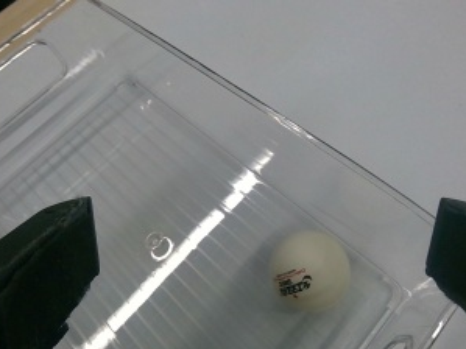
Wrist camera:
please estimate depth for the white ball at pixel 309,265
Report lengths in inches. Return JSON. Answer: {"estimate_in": 6.1}
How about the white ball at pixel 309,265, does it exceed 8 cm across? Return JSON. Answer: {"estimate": false}
